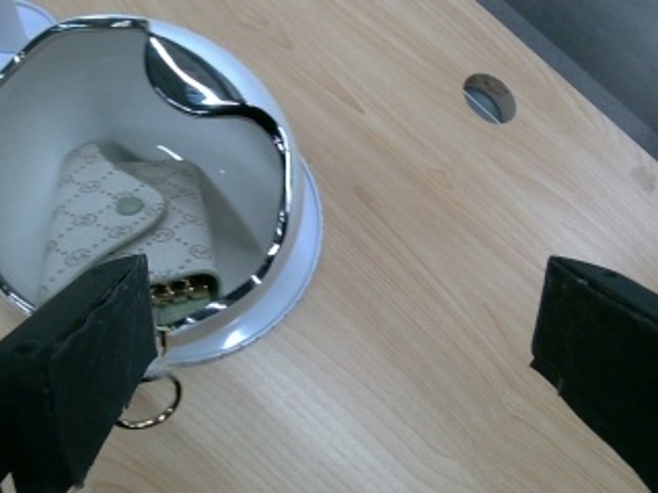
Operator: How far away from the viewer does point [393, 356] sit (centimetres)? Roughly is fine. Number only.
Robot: 27
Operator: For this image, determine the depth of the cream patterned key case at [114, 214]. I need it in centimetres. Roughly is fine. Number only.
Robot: 17
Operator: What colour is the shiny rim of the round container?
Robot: The rim is a shiny silver colour.
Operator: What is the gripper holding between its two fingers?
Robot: Nothing is held between the gripper's two fingers.
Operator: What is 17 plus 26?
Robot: 17 plus 26 is 43.
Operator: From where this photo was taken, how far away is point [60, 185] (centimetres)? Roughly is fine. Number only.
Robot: 19
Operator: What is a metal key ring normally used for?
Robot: Keeping keys together
